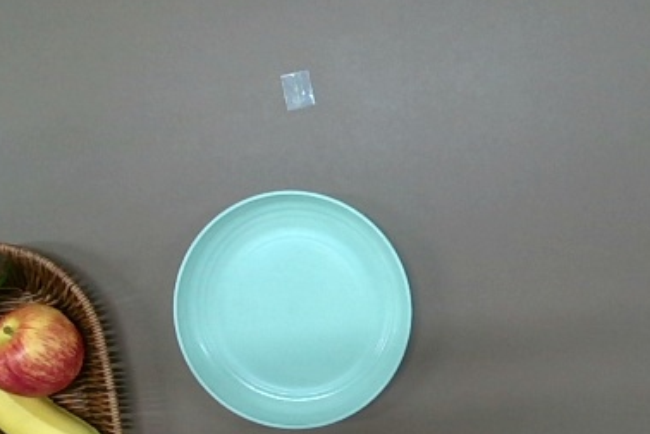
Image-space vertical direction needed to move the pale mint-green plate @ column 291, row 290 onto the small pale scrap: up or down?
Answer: up
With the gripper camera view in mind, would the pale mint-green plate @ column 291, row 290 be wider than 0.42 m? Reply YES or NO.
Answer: NO
